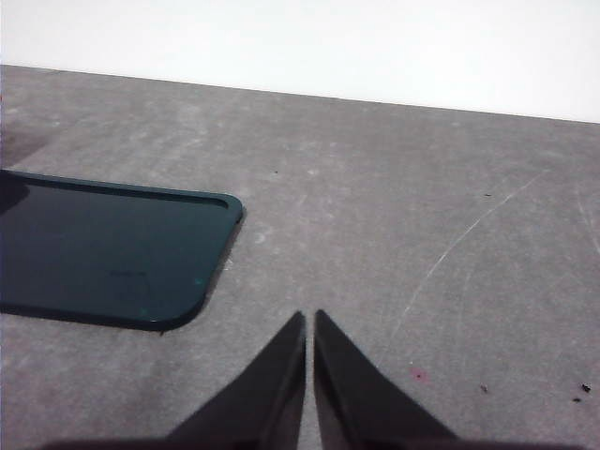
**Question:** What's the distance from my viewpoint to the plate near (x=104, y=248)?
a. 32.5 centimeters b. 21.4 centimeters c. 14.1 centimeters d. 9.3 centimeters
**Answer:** a. 32.5 centimeters

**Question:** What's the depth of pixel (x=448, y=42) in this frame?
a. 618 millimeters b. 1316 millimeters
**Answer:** a. 618 millimeters

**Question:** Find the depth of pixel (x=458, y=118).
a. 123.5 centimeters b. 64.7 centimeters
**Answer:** b. 64.7 centimeters

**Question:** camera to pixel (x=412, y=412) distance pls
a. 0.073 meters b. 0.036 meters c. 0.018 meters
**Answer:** a. 0.073 meters

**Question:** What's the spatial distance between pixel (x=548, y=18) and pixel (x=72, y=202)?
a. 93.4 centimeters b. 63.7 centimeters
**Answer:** b. 63.7 centimeters

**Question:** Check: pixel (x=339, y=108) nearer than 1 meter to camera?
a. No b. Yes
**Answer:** b. Yes

